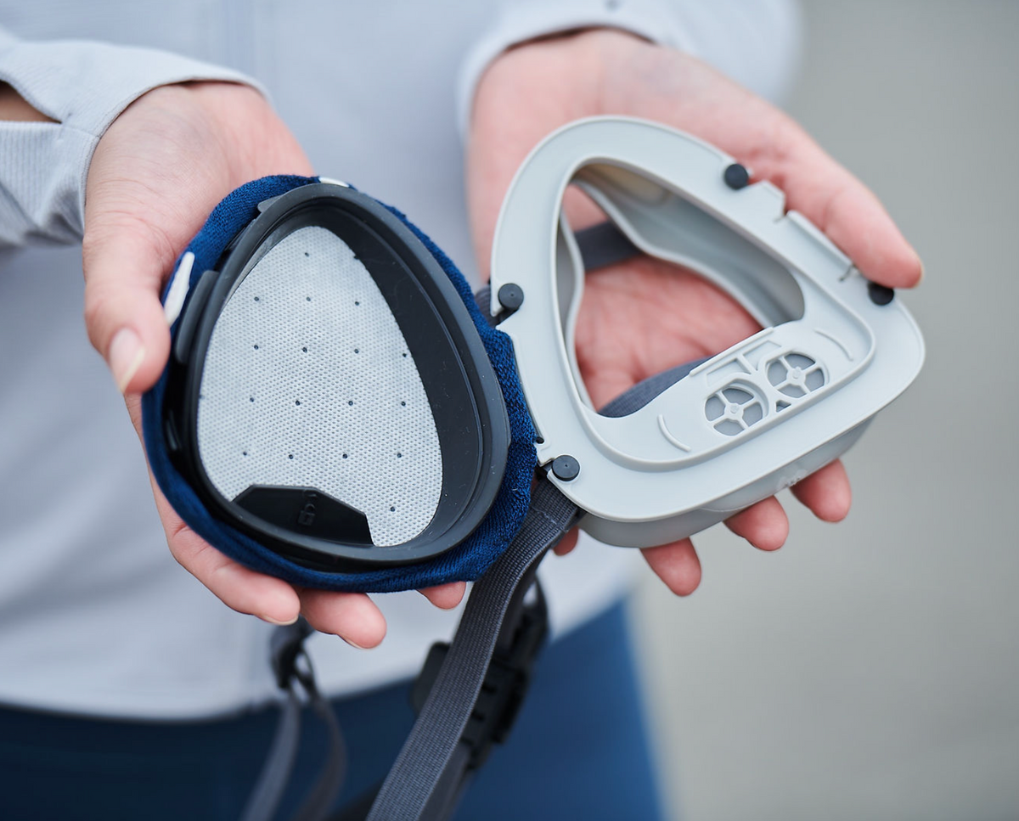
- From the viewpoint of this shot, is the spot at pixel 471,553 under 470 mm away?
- Yes
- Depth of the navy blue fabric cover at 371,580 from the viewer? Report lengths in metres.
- 0.335 m
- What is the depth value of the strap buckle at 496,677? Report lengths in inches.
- 15.6 in
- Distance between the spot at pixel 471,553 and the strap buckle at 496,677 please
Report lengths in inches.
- 2.6 in
